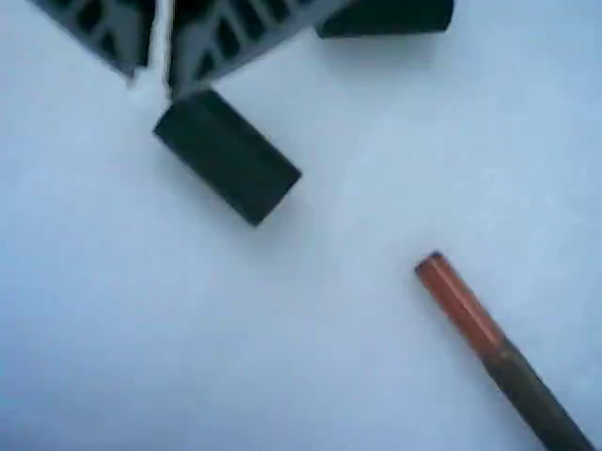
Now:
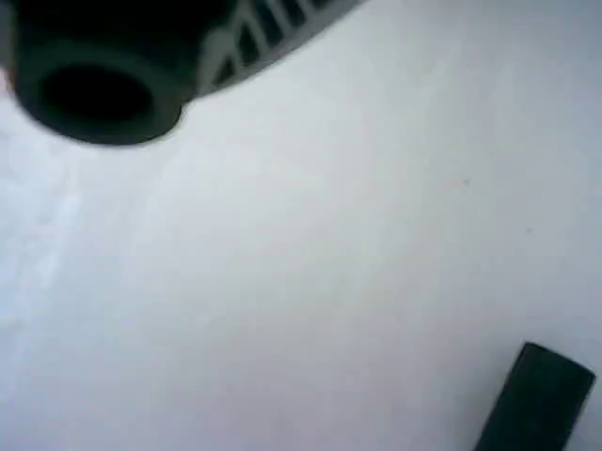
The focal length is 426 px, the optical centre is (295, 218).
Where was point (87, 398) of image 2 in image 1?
out of view
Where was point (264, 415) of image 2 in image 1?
out of view
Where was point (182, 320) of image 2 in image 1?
out of view
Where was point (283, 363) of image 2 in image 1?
out of view
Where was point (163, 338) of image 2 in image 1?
out of view
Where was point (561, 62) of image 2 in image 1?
out of view
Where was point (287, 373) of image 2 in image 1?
out of view
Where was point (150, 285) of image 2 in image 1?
out of view
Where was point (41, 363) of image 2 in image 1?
out of view
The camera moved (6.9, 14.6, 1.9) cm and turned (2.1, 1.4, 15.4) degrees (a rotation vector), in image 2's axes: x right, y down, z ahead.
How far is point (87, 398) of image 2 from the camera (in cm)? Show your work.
In image 1: out of view, so can't triangulate
Estimated depth ≈ 23.6 cm
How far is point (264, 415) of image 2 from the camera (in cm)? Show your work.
In image 1: out of view, so can't triangulate
Estimated depth ≈ 23.9 cm
